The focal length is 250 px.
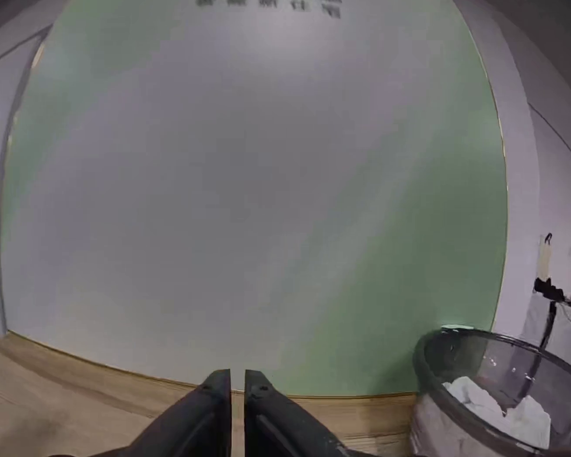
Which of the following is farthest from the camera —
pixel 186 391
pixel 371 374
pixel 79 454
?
pixel 371 374

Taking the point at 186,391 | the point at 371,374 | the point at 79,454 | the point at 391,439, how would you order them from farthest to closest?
1. the point at 371,374
2. the point at 186,391
3. the point at 391,439
4. the point at 79,454

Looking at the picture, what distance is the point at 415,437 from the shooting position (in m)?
0.234

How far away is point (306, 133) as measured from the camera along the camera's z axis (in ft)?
1.270

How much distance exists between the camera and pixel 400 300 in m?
0.404

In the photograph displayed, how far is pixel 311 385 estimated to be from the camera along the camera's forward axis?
14.95 inches

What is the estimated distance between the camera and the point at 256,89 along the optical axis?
37.8 cm

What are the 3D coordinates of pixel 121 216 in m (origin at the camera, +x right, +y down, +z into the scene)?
(-0.261, -0.028, 0.342)

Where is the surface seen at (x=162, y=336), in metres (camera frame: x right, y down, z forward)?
(-0.200, 0.177, 0.348)

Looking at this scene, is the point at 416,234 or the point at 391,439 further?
the point at 416,234

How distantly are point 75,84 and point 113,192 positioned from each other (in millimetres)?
275

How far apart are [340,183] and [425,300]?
0.870 feet

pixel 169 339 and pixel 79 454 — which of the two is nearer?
pixel 79 454

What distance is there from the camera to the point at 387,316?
0.400m

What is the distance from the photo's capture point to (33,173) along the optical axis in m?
0.309

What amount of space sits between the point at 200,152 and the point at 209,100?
94 mm

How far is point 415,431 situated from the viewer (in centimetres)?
24.2

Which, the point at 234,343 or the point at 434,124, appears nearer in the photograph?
the point at 234,343

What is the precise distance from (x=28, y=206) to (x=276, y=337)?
54.5 centimetres

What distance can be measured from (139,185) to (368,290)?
0.411m

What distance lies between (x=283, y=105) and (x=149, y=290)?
0.371 m

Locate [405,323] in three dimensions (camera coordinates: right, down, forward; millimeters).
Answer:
(227, 163, 405)

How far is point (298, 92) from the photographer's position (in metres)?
0.388
